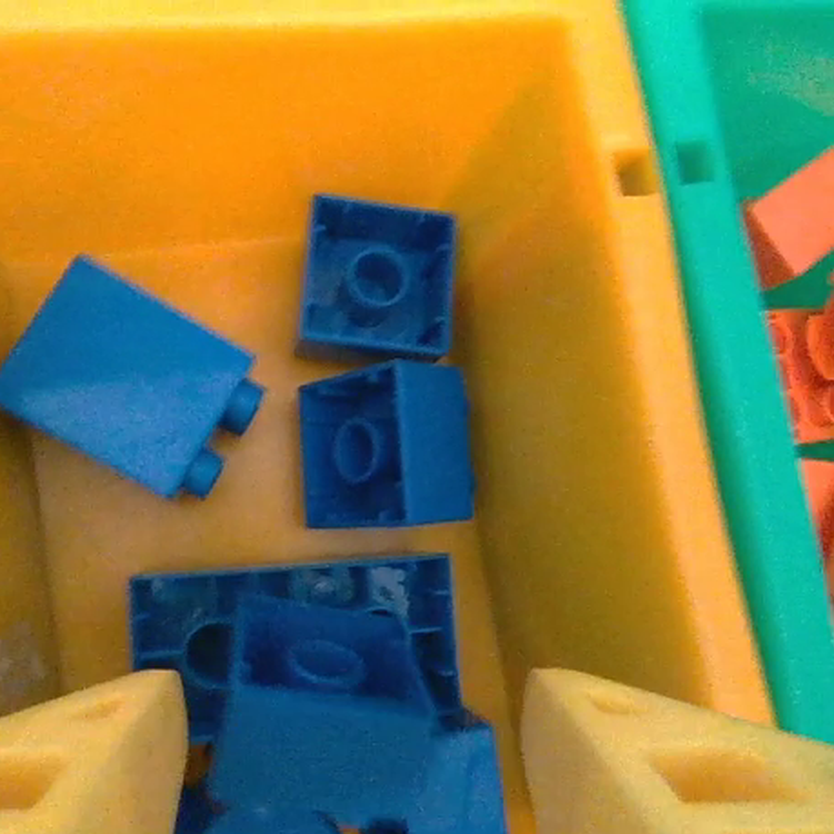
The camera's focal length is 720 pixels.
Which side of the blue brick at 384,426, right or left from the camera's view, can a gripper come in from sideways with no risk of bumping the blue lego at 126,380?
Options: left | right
right
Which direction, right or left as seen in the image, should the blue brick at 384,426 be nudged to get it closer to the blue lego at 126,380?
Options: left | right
left
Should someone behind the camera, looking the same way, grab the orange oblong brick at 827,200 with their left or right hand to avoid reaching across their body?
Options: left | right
right
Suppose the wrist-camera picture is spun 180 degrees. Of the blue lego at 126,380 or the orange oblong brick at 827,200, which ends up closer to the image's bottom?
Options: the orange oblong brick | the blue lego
the orange oblong brick
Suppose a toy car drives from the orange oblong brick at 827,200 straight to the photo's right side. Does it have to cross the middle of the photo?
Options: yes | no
no
